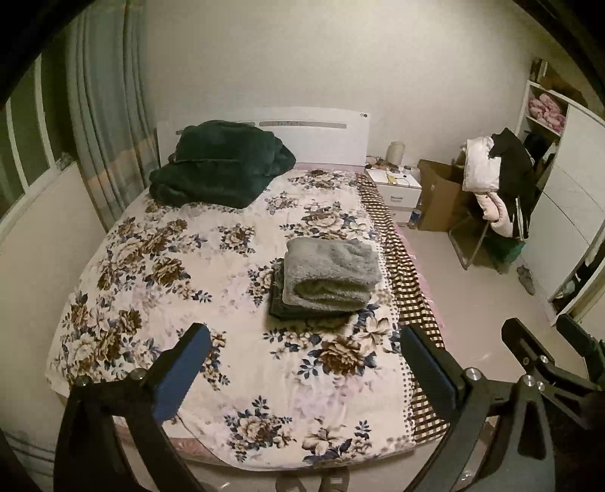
Measure the straight-line distance from the spot at pixel 345,289 to the spot at pixel 443,110. [m] -> 2.10
In terms of depth, which comes first from the camera: the spot at pixel 345,289 or the spot at pixel 182,99? -> spot at pixel 345,289
Tell me how far into the scene the spot at pixel 145,214 sits, measured from the camera. [m] -> 1.23
